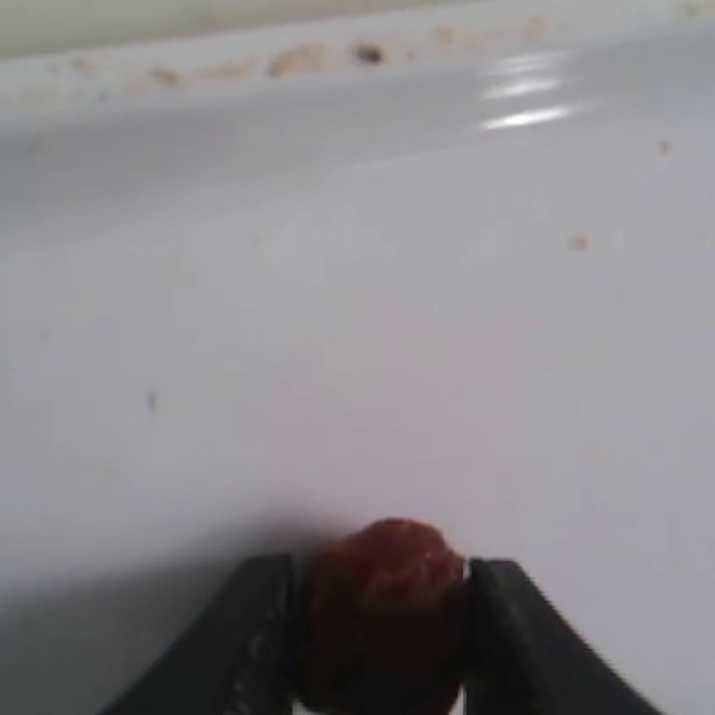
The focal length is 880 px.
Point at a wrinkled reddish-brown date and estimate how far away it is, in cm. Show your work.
Pixel: (383, 590)
Endpoints: (300, 625), (464, 629)
Size in the image = √((464 - 300)² + (629 - 625)²) = 164 px
Real size ≈ 2.1 cm
Distance = focal length · real size / size in the image = 880 · 2.1 / 164 = 11.3 cm
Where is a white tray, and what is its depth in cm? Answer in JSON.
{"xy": [562, 281], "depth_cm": 12.4}
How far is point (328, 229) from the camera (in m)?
0.112
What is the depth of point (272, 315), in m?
0.113
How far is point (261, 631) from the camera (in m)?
0.094
